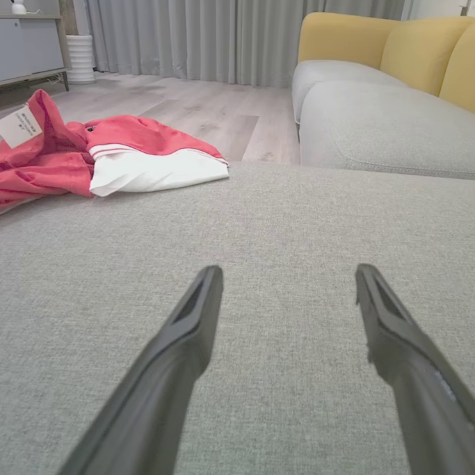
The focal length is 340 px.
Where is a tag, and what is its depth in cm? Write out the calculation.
Position in the image: (17, 126)
Endpoints: (2, 136), (35, 118)
Span in the image = sqrt((35 - 2)**2 + (136 - 118)**2) = 38 px
Physical span ~ 3.1 cm
Distance from the camera = focal length * physical span / span in the image = 340 * 3.1 / 38 = 27.7 cm
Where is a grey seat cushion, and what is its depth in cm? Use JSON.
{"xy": [378, 127], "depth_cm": 75.0}
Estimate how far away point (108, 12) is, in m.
3.212
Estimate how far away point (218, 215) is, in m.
0.305
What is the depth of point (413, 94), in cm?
121.1
